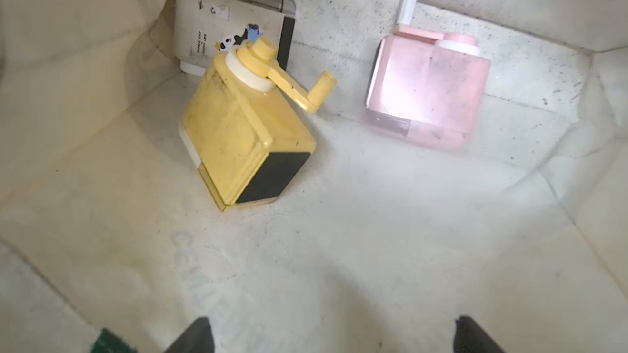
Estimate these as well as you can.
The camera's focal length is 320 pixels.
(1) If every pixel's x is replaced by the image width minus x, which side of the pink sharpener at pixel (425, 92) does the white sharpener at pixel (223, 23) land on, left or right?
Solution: right
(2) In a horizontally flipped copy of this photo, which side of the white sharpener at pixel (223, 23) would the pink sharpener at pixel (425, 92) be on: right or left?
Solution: left
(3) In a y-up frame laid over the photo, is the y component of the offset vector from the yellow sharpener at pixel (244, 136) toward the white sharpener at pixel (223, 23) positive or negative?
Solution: positive
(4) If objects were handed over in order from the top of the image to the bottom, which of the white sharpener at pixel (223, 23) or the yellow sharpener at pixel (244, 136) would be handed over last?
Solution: the yellow sharpener
